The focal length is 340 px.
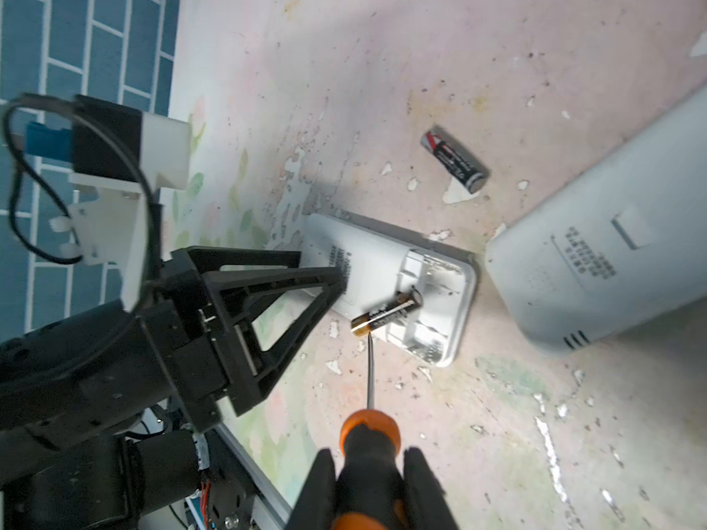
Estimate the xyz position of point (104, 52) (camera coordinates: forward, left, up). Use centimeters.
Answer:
(49.1, 34.2, 27.4)

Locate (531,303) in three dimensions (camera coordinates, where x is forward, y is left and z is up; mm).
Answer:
(141, -74, -15)

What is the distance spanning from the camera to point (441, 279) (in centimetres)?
18.5

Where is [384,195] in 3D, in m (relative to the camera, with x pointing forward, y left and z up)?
(0.219, -0.020, 0.041)

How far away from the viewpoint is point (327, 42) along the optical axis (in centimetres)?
26.4

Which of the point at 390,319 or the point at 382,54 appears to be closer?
the point at 390,319

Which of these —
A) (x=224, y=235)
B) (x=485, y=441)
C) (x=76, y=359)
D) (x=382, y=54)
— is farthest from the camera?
(x=224, y=235)

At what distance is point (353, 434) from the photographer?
9.5 centimetres

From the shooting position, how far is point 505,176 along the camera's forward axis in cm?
16.6

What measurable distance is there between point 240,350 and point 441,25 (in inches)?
7.78

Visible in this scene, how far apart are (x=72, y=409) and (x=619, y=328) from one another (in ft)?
0.718

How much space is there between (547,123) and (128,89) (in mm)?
584

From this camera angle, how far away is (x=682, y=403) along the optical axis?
119mm

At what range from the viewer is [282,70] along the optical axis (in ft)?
1.002

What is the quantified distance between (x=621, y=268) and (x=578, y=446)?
7.4 centimetres

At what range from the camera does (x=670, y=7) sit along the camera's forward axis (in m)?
0.126

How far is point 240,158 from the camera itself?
13.94 inches

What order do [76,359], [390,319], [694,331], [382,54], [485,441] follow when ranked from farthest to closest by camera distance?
[382,54] → [390,319] → [485,441] → [76,359] → [694,331]

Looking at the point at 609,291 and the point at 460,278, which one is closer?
the point at 609,291

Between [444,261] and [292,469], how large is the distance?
20.7 centimetres

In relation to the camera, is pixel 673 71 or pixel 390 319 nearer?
pixel 673 71

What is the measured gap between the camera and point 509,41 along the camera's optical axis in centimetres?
16.7

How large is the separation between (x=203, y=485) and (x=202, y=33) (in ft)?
1.572
